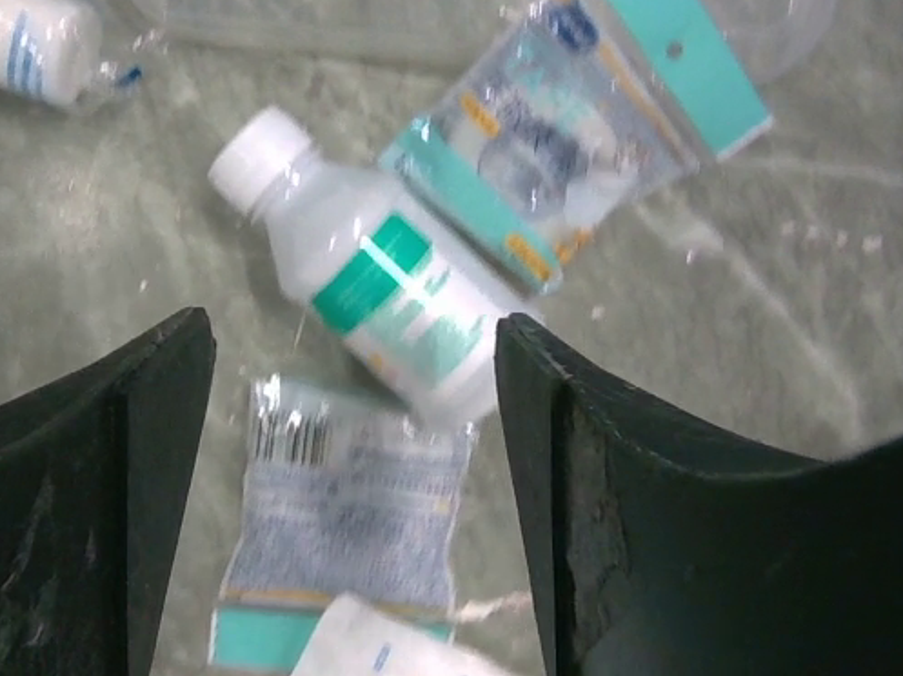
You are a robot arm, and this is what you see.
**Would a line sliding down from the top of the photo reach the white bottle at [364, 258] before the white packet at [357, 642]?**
yes

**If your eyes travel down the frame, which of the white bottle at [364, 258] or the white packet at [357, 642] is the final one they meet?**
the white packet

